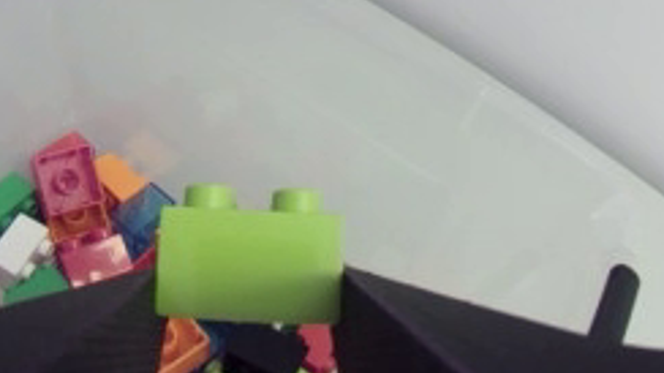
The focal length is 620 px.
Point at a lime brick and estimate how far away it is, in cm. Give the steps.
Position in the image: (251, 251)
Endpoints: (155, 249), (342, 260)
Span in the image = sqrt((342 - 155)**2 + (260 - 249)**2) = 187 px
Physical span ~ 3.2 cm
Depth = focal length * physical span / span in the image = 620 * 3.2 / 187 = 10.6 cm
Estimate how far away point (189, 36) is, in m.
0.255
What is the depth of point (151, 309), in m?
0.096
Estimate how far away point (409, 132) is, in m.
0.213
